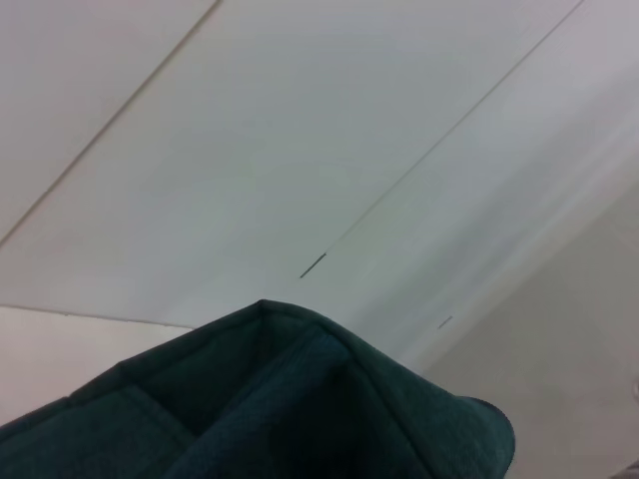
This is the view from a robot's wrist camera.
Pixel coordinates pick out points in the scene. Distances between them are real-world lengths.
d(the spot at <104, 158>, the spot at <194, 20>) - 10.6 cm.
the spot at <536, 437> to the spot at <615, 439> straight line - 18.3 cm.
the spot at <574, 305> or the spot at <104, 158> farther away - The spot at <574, 305>.
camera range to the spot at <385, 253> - 80.8 cm.
